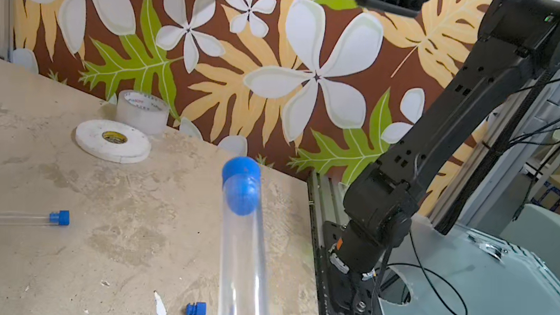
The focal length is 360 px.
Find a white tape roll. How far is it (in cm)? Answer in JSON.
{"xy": [140, 109], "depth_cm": 65.1}
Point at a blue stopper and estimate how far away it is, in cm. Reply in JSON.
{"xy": [242, 173], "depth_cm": 13.9}
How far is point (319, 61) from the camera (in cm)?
70.1
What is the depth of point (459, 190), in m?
0.749
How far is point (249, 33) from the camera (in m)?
0.698
